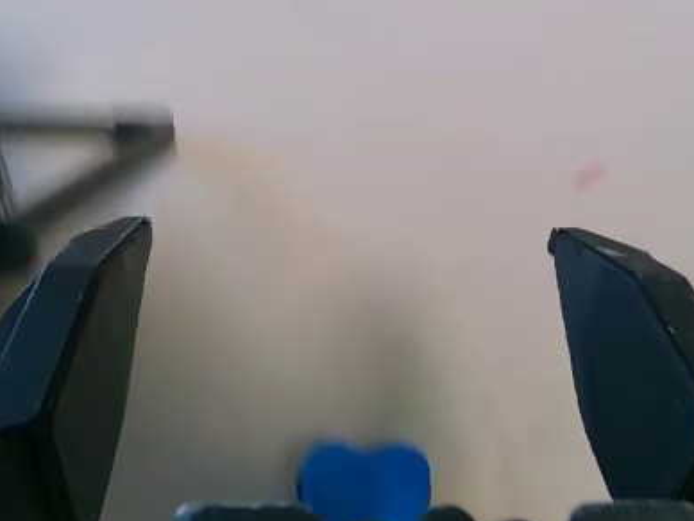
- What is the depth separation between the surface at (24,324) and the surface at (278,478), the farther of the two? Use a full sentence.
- How much farther the surface at (278,478) is than the surface at (24,324) from the camera: 4.5 in.
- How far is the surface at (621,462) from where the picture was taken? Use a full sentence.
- The surface at (621,462) appears at a camera distance of 3.9 in.
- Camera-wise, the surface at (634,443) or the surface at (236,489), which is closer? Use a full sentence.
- Between the surface at (634,443) and the surface at (236,489), the one more in the foreground is the surface at (634,443).
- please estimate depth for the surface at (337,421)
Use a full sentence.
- In camera coordinates, the surface at (337,421) has a depth of 8.3 in.
